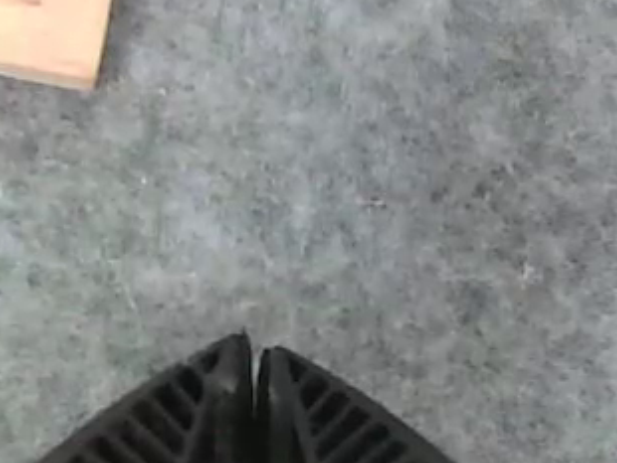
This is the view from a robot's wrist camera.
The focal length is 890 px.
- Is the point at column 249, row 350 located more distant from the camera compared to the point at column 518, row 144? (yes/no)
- no
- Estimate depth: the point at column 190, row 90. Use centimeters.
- 14.1 cm
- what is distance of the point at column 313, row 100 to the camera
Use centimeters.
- 14.6 cm
